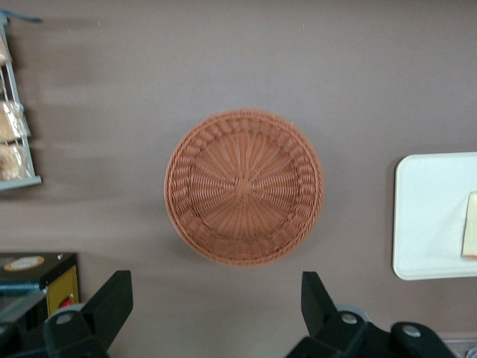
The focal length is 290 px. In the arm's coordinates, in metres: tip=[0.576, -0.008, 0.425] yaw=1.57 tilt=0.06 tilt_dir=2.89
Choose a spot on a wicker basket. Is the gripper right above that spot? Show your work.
Wicker basket: at (244, 188)
Where the gripper would land: (230, 188)
Offset right in the image ≈ 0.027 m
Offset up in the image ≈ -0.001 m
Image right, in the arm's axes = (cos(yaw), sin(yaw)) = (cos(1.57), sin(1.57)) = (0.001, 1.000)
Image up, in the arm's axes = (-sin(yaw), cos(yaw)) = (-1.000, 0.001)
Move = offset right · image right + offset up · image up = 0.027 · (0.001, 1.000) + (-0.001) · (-1.000, 0.001) = (0.001, 0.027) m
New position = tip + move = (0.576, -0.008) + (0.001, 0.027) = (0.577, 0.019) m
Distance to move = √(0.001² + 0.027²) = 0.027 m
Lined up (within 0.02 m)? 0.027 ≥ 0.02, so no
